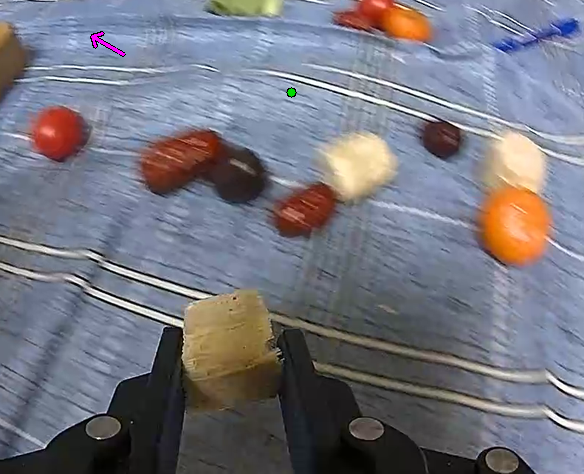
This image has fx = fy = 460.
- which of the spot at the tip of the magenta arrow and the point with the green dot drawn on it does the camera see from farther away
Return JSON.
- {"result": "spot at the tip of the magenta arrow"}
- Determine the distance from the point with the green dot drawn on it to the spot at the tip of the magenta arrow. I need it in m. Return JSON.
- {"result_m": 0.180}
